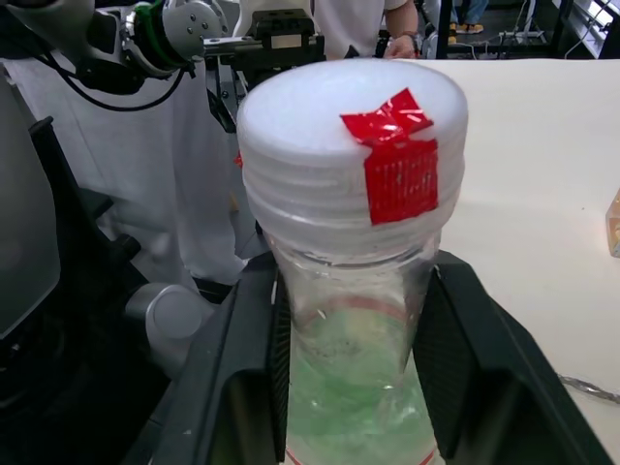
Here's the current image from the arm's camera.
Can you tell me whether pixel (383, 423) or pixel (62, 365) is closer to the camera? pixel (383, 423)
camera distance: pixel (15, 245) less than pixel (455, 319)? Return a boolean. False
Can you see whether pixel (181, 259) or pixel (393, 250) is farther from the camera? pixel (181, 259)
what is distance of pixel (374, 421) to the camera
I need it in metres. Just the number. 0.095
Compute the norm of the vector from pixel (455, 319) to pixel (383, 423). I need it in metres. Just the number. 0.047
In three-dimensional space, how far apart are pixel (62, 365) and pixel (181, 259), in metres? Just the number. 0.785
